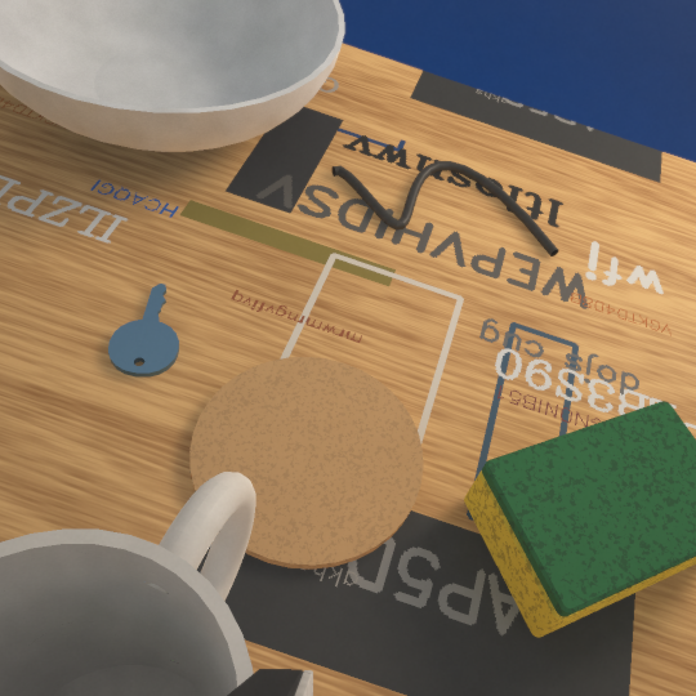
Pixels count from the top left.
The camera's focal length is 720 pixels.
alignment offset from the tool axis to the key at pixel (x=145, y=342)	0.130 m left / 0.043 m up
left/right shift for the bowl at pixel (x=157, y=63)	0.165 m left
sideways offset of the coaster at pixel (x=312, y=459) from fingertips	0.061 m left
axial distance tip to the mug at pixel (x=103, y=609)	0.065 m
